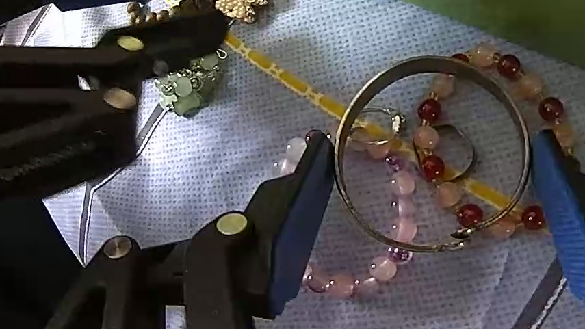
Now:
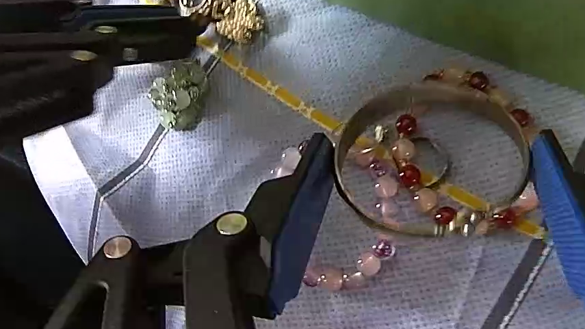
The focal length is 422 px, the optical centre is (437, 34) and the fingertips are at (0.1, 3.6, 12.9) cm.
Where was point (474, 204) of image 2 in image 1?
[500, 202]
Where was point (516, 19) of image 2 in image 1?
out of view
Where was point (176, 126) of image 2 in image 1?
[174, 110]
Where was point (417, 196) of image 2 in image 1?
[438, 192]
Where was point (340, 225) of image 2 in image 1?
[346, 225]
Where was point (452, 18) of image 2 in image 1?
out of view
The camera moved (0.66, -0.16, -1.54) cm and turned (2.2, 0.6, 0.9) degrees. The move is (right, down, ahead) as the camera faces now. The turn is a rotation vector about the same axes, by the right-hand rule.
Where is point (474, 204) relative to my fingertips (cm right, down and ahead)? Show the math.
Same point in image 1: (500, 202)
Lens distortion: too large to triangulate
Depth ≈ 13.7 cm
Right of the camera ≈ 1.3 cm
Down from the camera ≈ 5.9 cm
From the fingertips = (right, down, depth) - fingertips = (1.3, 5.9, 13.7) - (0.1, 3.6, 12.9) = (1.2, 2.3, 0.8) cm
Would the fingertips close on that exact spot? no
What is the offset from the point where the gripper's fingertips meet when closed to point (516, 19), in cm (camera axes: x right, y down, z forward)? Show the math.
Same point in image 1: out of view, so can't triangulate
Depth ≈ 12.4 cm
Right of the camera = (x - centre x) * depth / focal length = (516 - 437) * 12.4 / 422 = 2.3 cm
Down from the camera = (y - centre y) * depth / focal length = (19 - 34) * 12.4 / 422 = -0.4 cm
From the fingertips = (right, down, depth) - fingertips = (2.3, -0.4, 12.4) - (0.1, 3.6, 12.9) = (2.2, -4.0, -0.5) cm
Would the fingertips close on that exact spot? no
